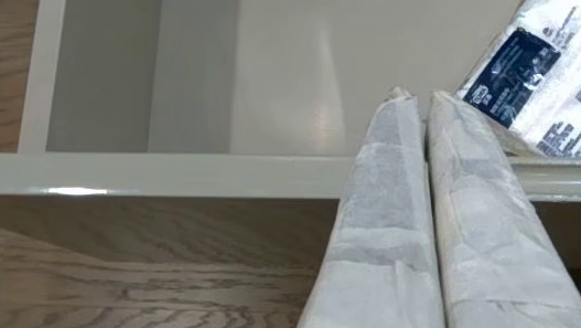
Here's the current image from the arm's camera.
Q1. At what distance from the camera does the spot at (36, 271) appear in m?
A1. 0.910 metres

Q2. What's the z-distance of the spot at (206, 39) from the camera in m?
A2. 0.542 metres

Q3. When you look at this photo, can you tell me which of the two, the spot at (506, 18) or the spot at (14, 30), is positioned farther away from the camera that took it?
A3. the spot at (14, 30)

